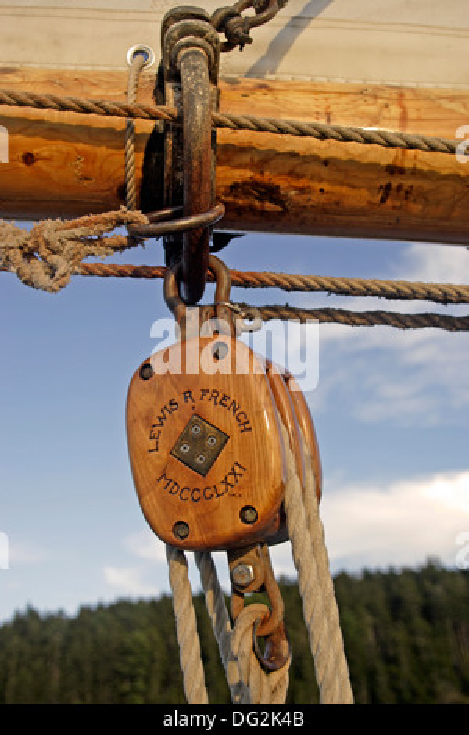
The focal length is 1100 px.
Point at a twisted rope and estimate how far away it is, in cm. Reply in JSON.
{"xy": [316, 582], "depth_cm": 99.1}
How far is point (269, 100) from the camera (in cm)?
122.5
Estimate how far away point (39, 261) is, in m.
1.107
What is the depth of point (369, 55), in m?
1.409
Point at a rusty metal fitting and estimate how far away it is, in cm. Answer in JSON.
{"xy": [189, 138], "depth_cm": 107.0}
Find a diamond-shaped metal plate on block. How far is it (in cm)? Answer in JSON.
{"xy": [199, 444], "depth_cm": 101.3}
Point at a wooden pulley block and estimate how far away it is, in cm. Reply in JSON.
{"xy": [205, 443], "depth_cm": 101.1}
